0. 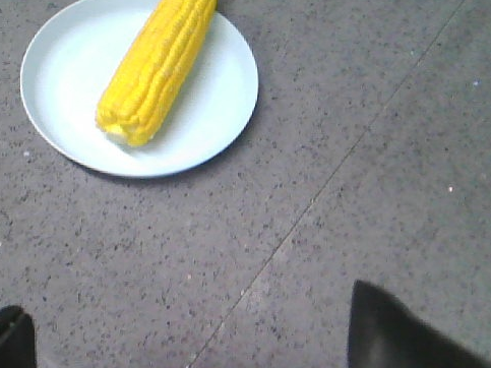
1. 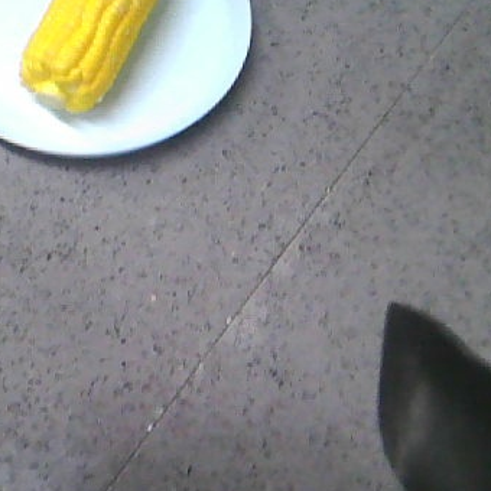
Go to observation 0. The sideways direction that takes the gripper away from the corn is right.
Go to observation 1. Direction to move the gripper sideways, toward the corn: left.
